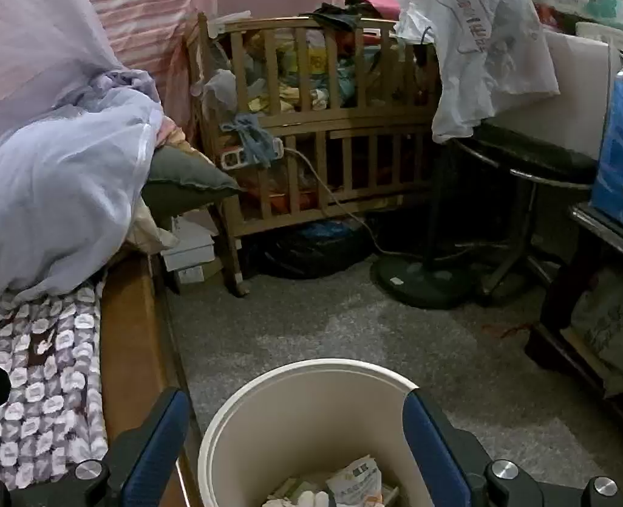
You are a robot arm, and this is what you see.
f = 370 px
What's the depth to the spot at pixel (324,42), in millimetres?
939 millimetres.
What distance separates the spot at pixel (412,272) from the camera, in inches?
47.4 inches.
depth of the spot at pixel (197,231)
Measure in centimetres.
117.6 centimetres.
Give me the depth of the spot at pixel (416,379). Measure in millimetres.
869 millimetres.
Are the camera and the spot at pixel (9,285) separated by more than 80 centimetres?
No.
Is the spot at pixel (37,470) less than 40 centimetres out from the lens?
Yes.
